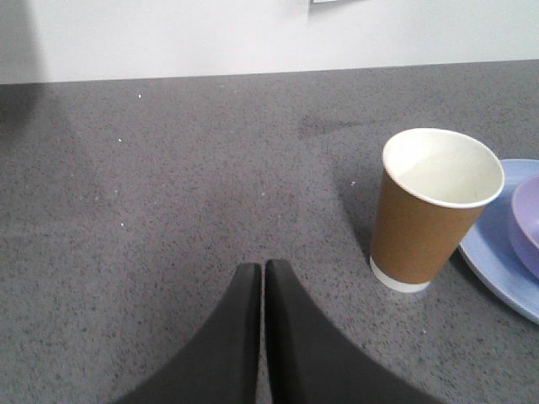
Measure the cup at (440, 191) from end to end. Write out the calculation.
Actual size ≈ 13.3 cm
Edges: (429, 282), (448, 130)
Size in pixels = sqrt((448 - 429)^2 + (282 - 130)^2) = 153 px
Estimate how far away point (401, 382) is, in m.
0.064
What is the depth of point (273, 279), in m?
0.103
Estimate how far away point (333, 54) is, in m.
0.666
